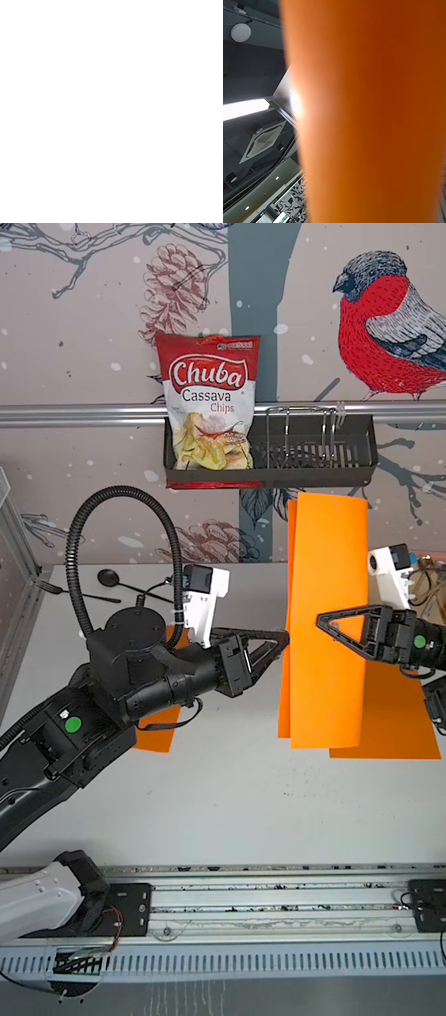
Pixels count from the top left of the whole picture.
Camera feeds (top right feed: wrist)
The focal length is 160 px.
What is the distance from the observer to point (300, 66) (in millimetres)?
64

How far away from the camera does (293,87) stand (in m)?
0.071

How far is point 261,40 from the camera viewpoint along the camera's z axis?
2.555 m

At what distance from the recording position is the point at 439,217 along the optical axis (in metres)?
0.073

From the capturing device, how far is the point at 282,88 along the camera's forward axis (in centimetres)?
93.1

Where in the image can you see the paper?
[373, 91]

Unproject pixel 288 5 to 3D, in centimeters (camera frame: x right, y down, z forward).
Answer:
(-1.9, -4.3, 7.4)

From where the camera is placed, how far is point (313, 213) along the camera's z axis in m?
0.086

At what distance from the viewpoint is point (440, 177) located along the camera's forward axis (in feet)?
0.206

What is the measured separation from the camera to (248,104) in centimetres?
78.7
